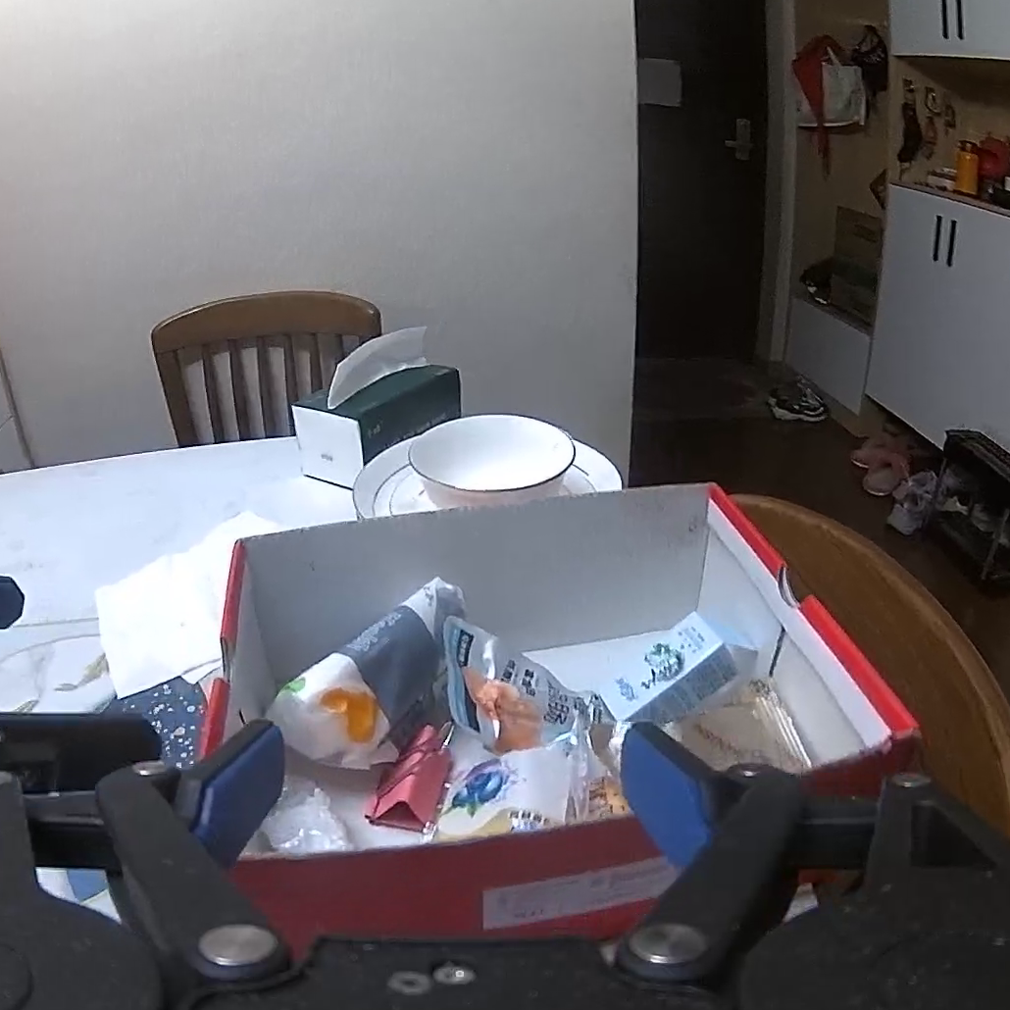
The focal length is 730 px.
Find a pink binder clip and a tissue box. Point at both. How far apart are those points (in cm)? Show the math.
Pink binder clip: at (413, 782), depth ≈ 35.2 cm
Tissue box: at (373, 418), depth ≈ 62.5 cm
Offset across the image ≈ 24.0 cm
Depth offset = 62.5 − 35.2 = 27.3 cm
Total distance = √(offset across the image² + depth offset²) = √(24.0² + 27.3²) = 36.3 cm
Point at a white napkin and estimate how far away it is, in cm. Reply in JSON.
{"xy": [169, 609], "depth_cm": 51.5}
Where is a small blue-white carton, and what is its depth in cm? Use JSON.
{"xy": [679, 668], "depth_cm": 36.8}
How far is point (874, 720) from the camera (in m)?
0.266
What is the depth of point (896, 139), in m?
1.834
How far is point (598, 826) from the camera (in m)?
0.228
